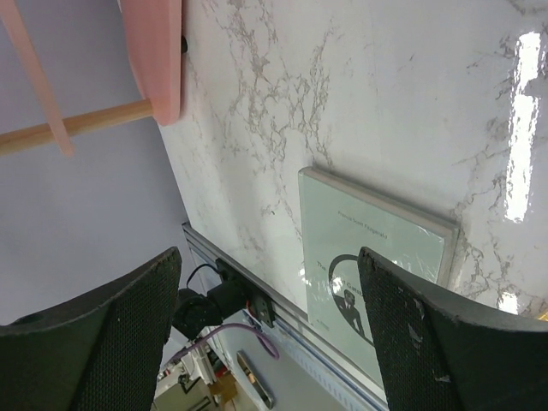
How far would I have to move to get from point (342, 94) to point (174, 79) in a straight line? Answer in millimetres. 308
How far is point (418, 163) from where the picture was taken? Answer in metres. 0.235
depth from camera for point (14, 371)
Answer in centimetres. 5.3
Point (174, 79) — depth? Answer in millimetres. 482
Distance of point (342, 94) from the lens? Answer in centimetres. 26.6
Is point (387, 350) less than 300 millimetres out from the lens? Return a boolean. True
